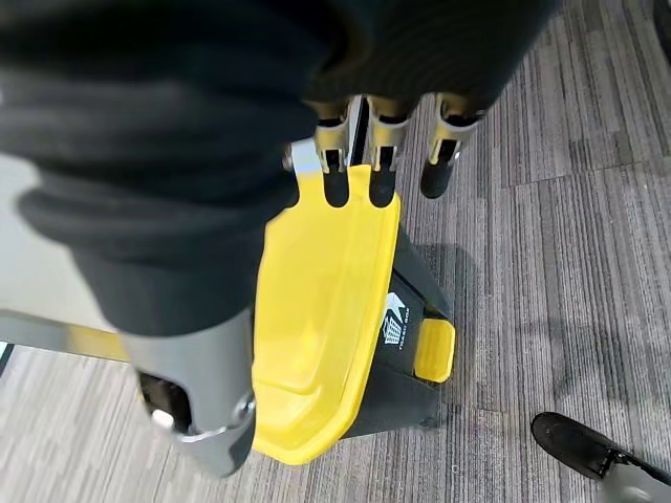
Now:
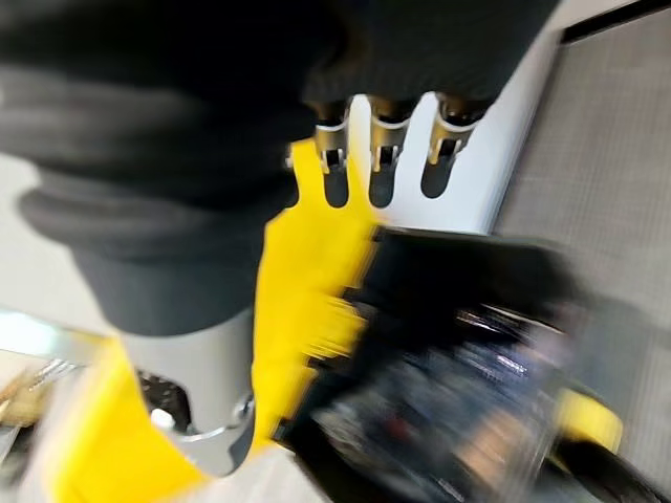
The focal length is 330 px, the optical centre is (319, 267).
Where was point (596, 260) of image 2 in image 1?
[405, 228]
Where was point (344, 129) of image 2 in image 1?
on the gripper
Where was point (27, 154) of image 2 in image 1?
on the gripper
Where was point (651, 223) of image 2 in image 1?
hidden
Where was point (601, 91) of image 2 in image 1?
hidden
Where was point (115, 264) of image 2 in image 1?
on the gripper
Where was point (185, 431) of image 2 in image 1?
on the gripper
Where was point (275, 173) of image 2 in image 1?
on the gripper
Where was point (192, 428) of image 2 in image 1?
on the gripper
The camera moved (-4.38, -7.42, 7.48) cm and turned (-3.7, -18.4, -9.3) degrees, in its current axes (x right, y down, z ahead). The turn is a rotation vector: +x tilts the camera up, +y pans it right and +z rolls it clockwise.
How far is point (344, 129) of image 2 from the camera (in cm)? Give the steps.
In image 1: it moves with the camera, so can't triangulate
Depth ≈ 14.6 cm
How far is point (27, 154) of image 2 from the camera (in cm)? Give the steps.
In image 1: it moves with the camera, so can't triangulate
Depth ≈ 4.3 cm
